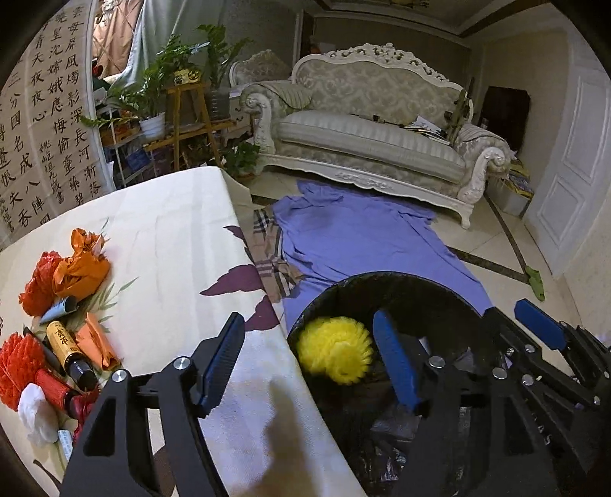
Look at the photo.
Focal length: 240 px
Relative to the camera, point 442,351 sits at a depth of 0.28 m.
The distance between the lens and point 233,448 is 0.09 m.
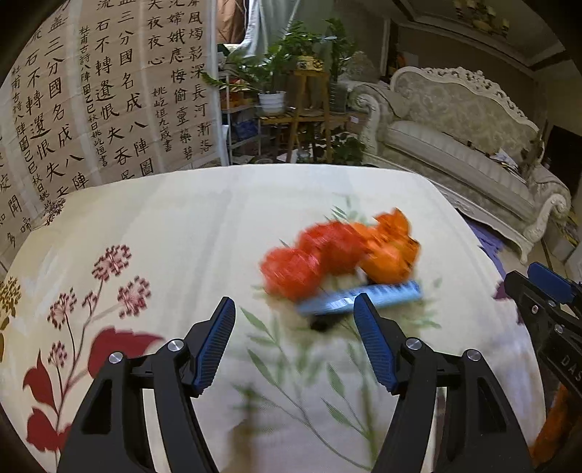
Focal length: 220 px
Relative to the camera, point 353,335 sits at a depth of 0.15 m.
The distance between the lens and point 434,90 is 1.34 m.
